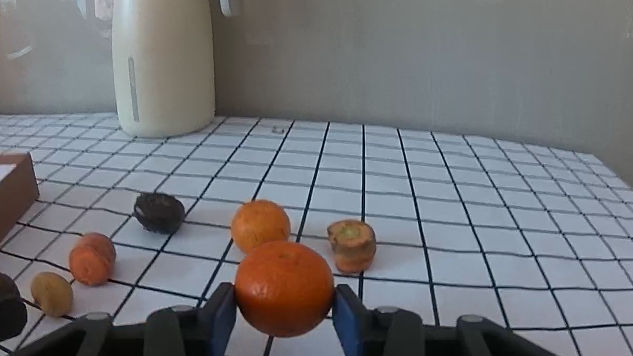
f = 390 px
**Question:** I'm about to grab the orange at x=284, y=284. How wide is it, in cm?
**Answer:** 3.6 centimeters

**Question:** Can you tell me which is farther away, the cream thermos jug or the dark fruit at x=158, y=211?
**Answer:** That would be the cream thermos jug.

